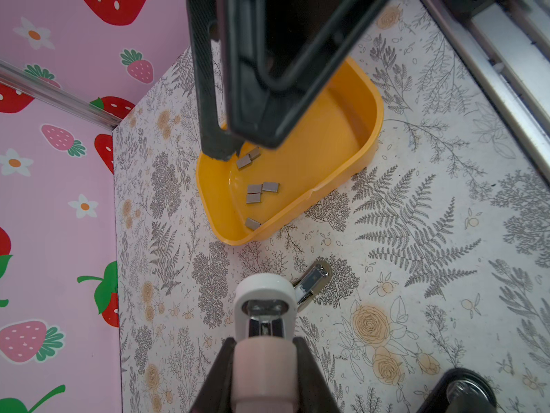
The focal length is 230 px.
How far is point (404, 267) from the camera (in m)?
0.248
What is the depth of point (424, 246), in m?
0.241
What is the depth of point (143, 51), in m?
0.578
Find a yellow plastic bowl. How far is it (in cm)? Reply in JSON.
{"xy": [327, 149], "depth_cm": 31.1}
